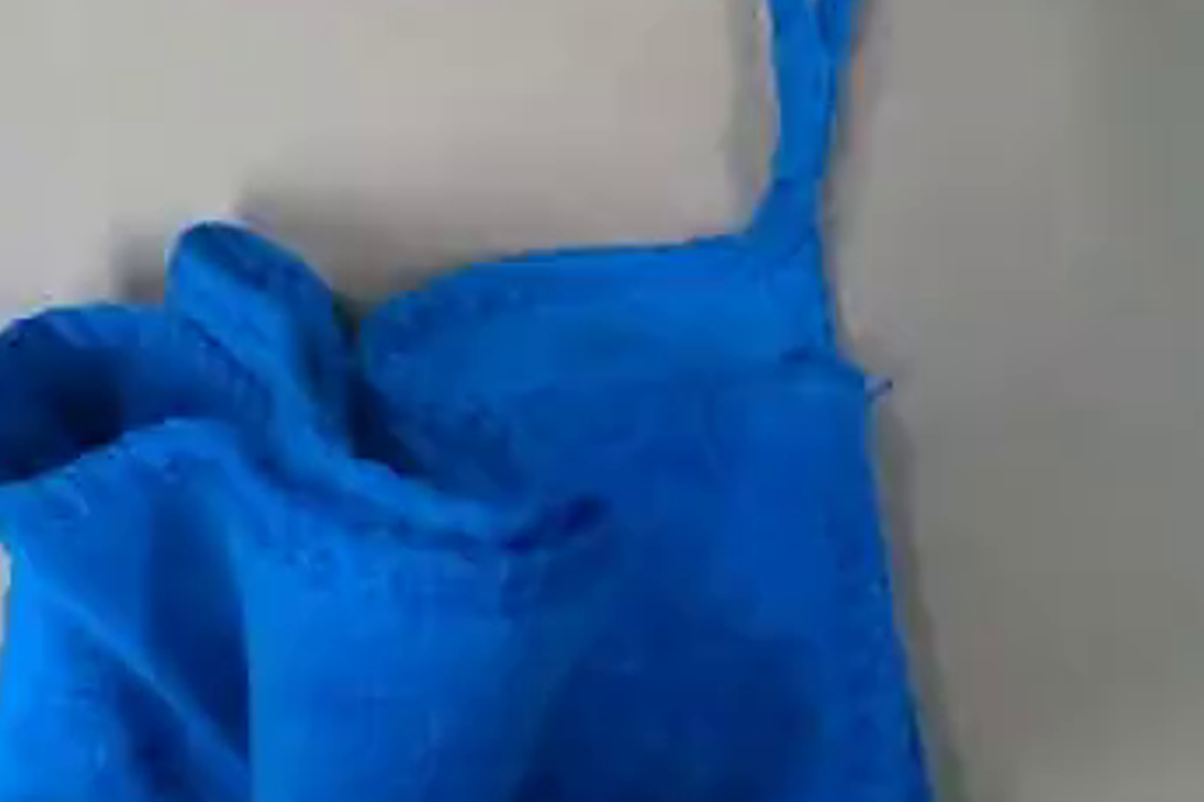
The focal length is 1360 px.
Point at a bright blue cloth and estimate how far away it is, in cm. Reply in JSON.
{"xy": [470, 604], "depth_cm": 13.1}
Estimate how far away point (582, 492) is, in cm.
14.5
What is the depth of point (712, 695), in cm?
14.6
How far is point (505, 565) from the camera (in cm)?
13.1
